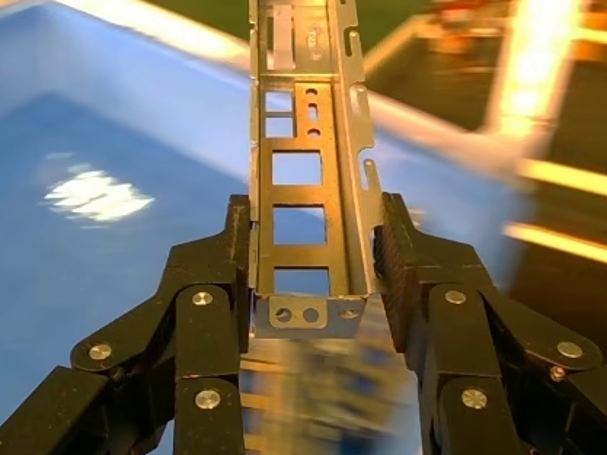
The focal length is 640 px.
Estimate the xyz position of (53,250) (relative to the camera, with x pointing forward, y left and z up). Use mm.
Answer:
(372, 149, -14)

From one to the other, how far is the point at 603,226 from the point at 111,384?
990 mm

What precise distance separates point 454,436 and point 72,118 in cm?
44.2

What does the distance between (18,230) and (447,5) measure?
125.0 centimetres

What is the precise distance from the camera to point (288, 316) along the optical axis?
149 millimetres

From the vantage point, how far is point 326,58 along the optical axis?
0.19 meters

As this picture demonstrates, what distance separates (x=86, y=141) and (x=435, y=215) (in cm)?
25.2

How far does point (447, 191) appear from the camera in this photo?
14.74 inches

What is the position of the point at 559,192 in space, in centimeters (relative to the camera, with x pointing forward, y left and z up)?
(100.5, -40.0, 5.5)

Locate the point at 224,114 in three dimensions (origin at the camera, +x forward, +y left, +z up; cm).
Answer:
(43.5, 5.5, 7.9)

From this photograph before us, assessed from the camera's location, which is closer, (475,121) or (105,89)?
(105,89)

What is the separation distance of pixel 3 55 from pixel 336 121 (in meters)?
0.36

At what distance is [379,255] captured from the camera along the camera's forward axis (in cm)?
15.2

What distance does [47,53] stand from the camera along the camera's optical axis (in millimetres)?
470

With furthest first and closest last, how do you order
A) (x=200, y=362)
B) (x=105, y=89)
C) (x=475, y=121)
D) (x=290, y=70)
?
(x=475, y=121) → (x=105, y=89) → (x=290, y=70) → (x=200, y=362)

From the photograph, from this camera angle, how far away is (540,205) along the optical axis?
3.292 ft

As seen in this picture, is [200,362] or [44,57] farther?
[44,57]

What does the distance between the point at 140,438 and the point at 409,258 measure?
64 millimetres

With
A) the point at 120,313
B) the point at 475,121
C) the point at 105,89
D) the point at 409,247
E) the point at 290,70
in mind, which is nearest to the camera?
the point at 409,247

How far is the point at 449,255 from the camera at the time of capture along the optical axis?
137 mm

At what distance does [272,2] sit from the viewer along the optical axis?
20.0 centimetres

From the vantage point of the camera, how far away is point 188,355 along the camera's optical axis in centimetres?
10.3
